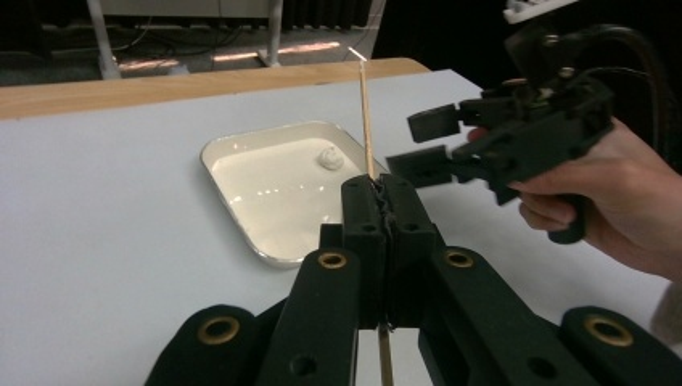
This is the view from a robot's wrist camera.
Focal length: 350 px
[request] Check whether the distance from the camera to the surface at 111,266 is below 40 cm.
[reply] yes
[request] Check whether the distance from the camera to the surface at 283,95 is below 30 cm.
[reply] no
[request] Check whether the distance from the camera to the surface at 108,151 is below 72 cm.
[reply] yes
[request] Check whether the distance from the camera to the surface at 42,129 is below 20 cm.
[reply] no
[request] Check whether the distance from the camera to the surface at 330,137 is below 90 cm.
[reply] yes
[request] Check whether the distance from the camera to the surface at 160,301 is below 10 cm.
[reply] no
